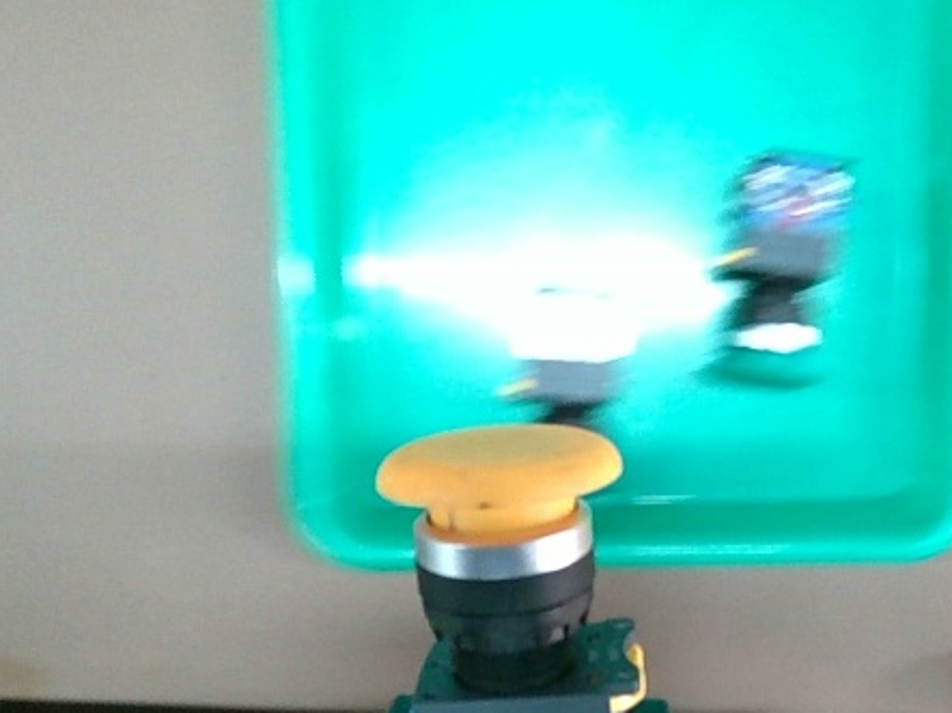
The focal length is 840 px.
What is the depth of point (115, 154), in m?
0.307
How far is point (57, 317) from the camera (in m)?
0.312
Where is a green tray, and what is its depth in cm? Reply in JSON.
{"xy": [524, 108], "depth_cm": 30.9}
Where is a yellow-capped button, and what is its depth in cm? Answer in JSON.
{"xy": [485, 483], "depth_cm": 13.5}
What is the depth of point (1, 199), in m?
0.307
